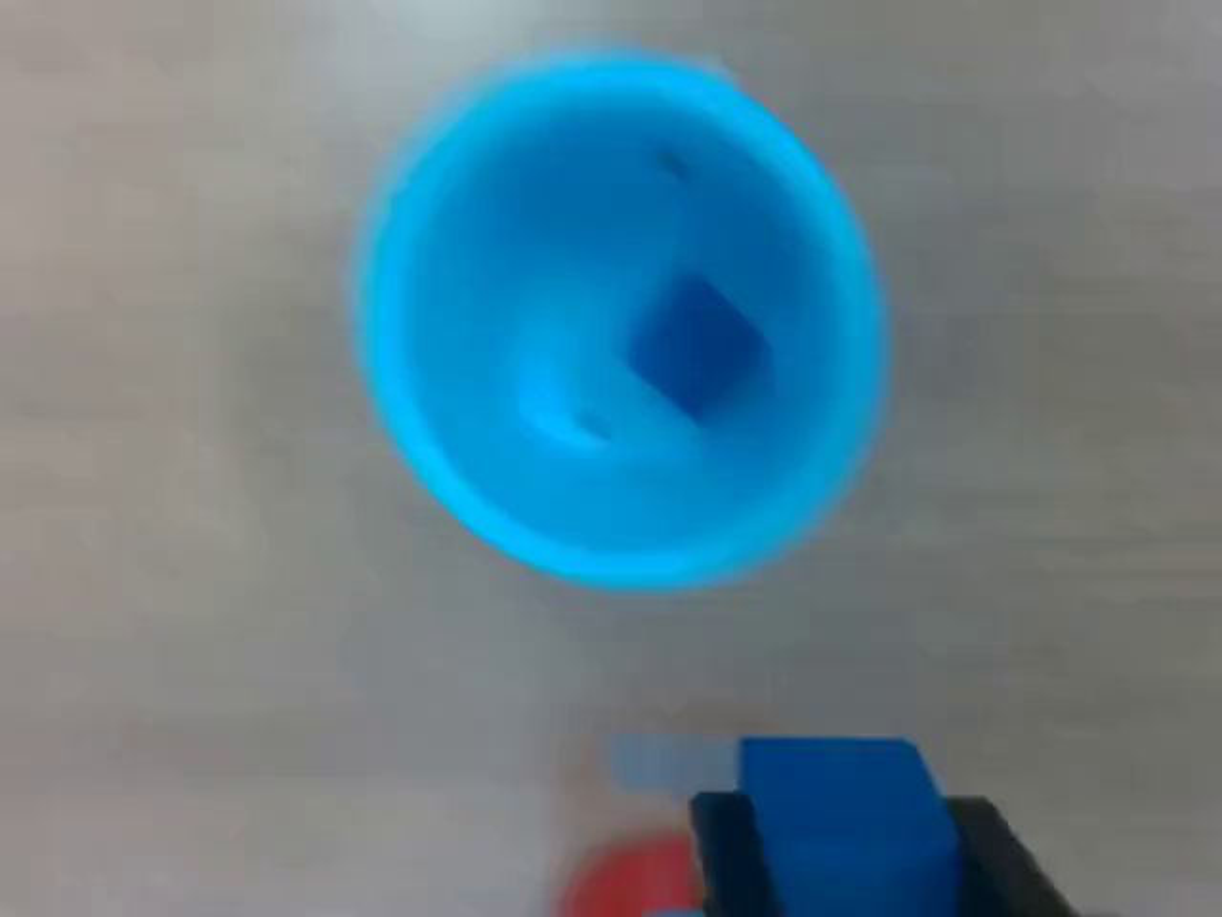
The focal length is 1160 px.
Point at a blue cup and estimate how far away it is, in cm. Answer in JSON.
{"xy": [621, 325], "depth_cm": 29.1}
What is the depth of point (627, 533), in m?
0.252
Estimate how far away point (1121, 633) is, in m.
0.312
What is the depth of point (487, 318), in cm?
27.9
